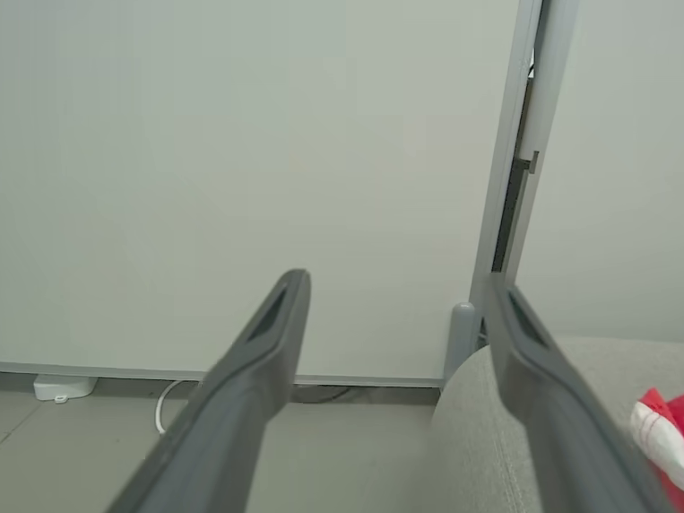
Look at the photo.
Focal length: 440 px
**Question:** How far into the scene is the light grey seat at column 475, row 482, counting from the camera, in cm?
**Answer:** 32.0

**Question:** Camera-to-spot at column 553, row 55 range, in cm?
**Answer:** 56.1

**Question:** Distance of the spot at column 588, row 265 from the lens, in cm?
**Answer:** 67.5

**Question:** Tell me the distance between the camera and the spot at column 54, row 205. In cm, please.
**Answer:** 69.5

